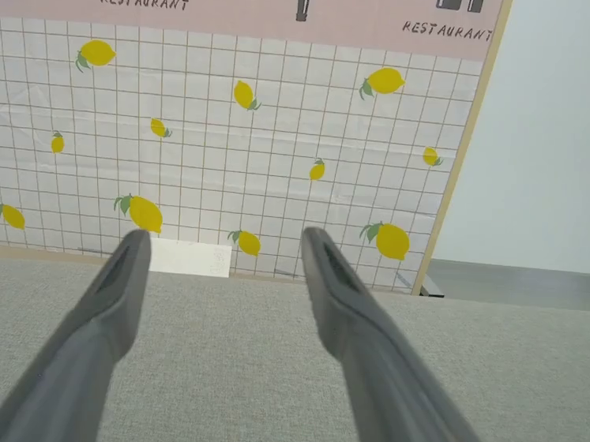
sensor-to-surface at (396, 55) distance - 31.3 inches
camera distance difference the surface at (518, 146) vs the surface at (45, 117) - 14.5 inches
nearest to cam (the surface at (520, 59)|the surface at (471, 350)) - the surface at (471, 350)
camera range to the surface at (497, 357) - 14.7 inches
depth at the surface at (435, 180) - 35.7 inches
